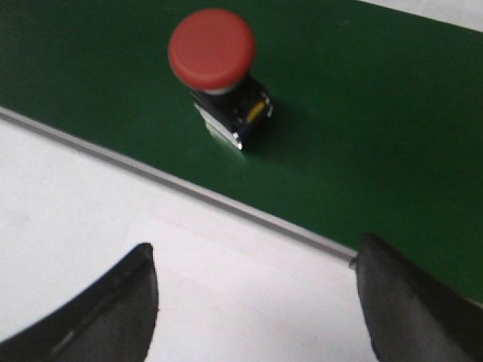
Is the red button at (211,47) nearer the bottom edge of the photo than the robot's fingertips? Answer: No.
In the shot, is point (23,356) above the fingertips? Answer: No.
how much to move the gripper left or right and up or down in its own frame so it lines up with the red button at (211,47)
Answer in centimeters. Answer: Shift 2.0 cm left and 5.8 cm up.
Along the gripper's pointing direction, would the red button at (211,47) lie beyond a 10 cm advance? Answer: No
